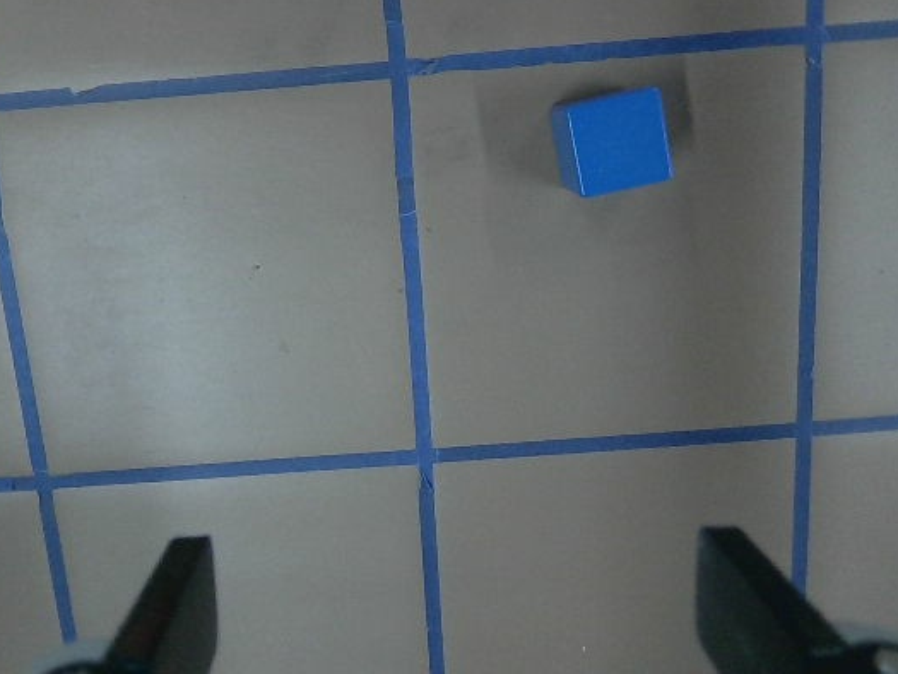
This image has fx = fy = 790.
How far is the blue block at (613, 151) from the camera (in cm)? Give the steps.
Actual span: about 4.9 cm
Endpoints: (603, 95), (621, 188)
Apparent span = sqrt((621 - 603)^2 + (188 - 95)^2) = 95 px
Distance from the camera = focal length * actual span / apparent span = 790 * 4.9 / 95 = 40.7 cm
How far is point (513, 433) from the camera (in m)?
0.501
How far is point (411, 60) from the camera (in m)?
0.458
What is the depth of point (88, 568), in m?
0.522
